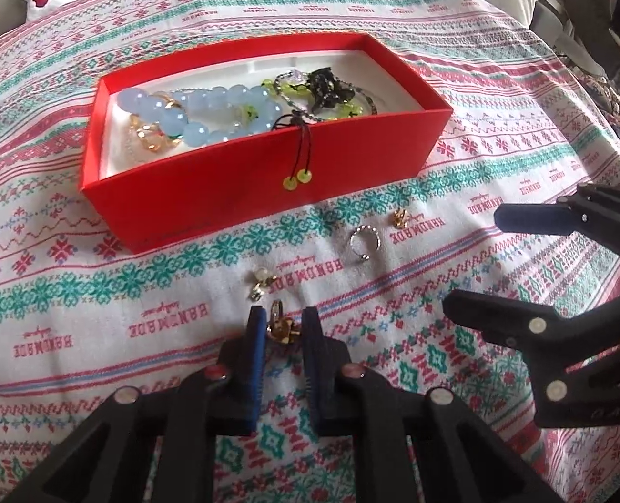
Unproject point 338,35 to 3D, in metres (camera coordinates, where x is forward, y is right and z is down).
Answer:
(0.155, 0.022, -0.142)

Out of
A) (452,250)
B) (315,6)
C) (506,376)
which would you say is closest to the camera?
(506,376)

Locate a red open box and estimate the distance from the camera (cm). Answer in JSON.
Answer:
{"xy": [248, 182], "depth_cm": 12.1}

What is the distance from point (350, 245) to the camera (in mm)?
151

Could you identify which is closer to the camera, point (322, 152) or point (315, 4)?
point (322, 152)

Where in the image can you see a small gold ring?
[280, 327]

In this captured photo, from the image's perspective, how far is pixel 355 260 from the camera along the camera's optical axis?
148 millimetres

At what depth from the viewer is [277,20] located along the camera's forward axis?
0.251 metres

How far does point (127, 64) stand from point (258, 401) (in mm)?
264

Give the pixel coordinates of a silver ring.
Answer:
[363,244]

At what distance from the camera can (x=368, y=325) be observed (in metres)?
0.134

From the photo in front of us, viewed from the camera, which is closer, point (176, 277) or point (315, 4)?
point (176, 277)

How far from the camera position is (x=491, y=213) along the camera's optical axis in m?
0.177

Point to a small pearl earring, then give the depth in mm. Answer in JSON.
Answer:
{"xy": [260, 281], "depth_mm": 136}

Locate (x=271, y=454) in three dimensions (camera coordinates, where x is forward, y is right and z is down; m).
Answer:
(0.097, -0.013, 0.082)

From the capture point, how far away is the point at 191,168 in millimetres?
100

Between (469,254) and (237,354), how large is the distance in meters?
0.140

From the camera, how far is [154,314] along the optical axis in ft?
0.394

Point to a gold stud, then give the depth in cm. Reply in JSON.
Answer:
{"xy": [399, 219], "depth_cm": 15.8}

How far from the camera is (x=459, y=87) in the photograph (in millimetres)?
244

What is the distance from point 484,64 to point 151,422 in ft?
1.568

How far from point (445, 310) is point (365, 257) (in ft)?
0.164
